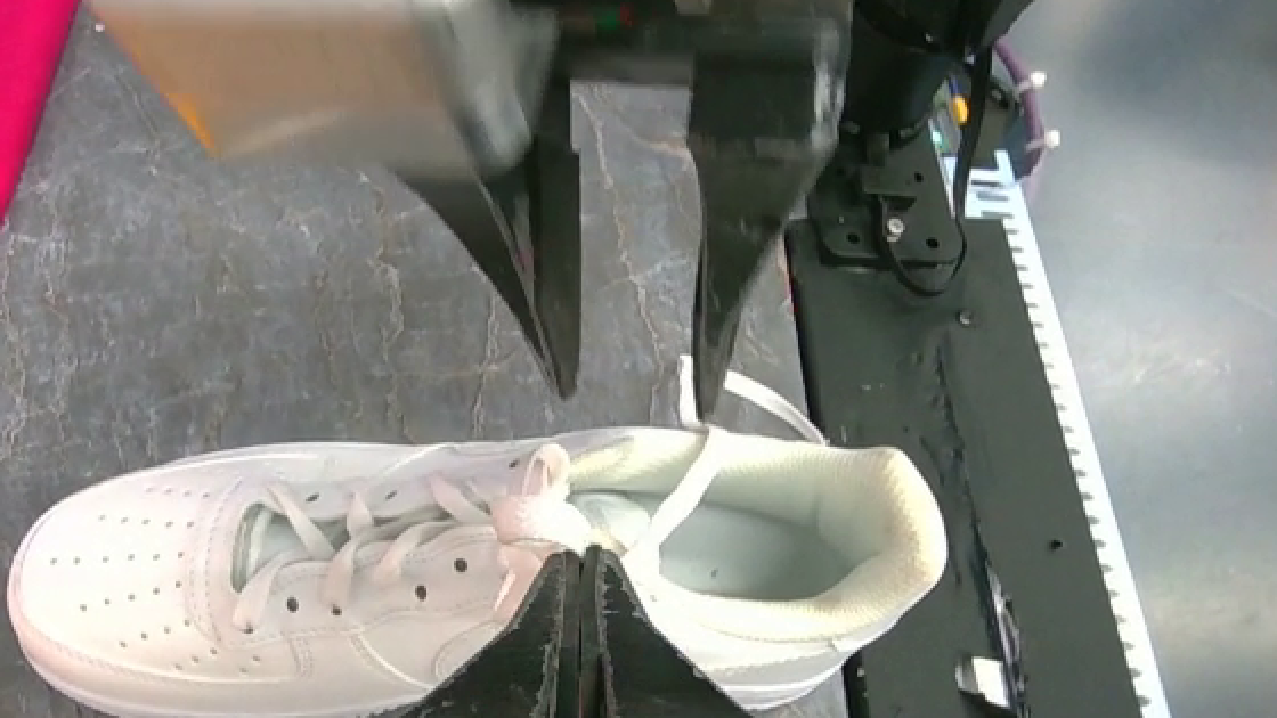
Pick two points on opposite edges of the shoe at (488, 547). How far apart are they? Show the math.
Real size ≈ 26.8 cm
Opposite edges: (15, 563), (943, 533)
Size in the image = √((943 − 15)² + (563 − 533)²) = 928 px
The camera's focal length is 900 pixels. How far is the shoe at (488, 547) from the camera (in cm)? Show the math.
Depth = focal length × real size / size in the image = 900 × 26.8 / 928 = 26.0 cm
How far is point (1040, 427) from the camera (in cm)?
39.8
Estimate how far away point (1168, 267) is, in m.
0.45
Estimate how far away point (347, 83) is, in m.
0.09
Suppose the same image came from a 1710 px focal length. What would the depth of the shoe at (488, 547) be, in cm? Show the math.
Depth = focal length × real size / size in the image = 1710 × 26.8 / 928 = 49.4 cm
